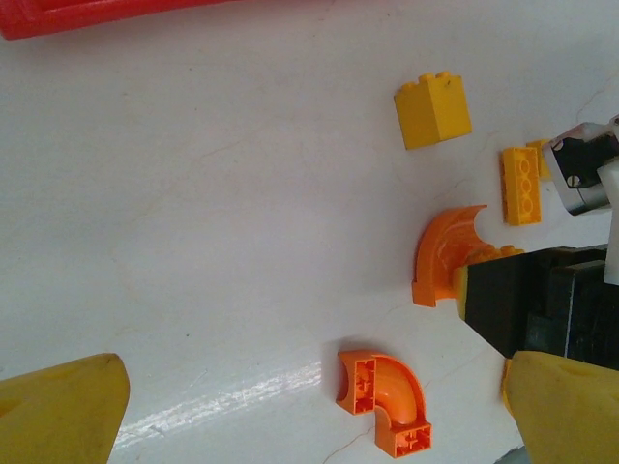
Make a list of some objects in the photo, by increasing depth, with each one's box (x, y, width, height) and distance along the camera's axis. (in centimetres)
1. yellow toy block: [395, 72, 77, 78]; 23.7 cm
2. yellow toy block: [501, 147, 41, 78]; 30.9 cm

